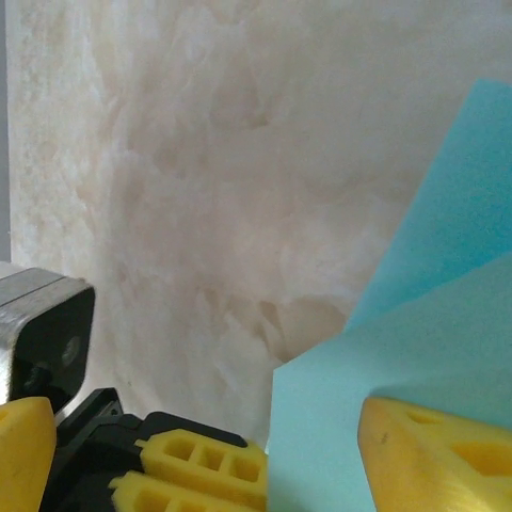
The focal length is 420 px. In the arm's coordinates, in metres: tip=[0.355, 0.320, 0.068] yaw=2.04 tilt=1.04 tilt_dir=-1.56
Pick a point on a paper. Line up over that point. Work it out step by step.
Paper: pixel (440, 321)
Going straight down, the gripper lands at: (364, 372)
Error right in the image ≈ 0.027 m
Error up in the image ≈ 0.021 m
Image right, in the arm's axes = (cos(yaw), sin(yaw)) = (cos(2.04), sin(2.04)) = (-0.452, 0.892)
Image up, in the arm's axes = (-sin(yaw), cos(yaw)) = (-0.892, -0.452)
Move = error right × image right + error up × image up = 0.027 × (-0.452, 0.892) + 0.021 × (-0.892, -0.452) = (-0.031, 0.015) m
Goal = tip + move = (0.355, 0.320) + (-0.031, 0.015) = (0.324, 0.335) m
Distance to move = √((-0.031)² + 0.015²) = 0.034 m
Already lined up (within 0.02 m)? 0.034 ≥ 0.02, so no
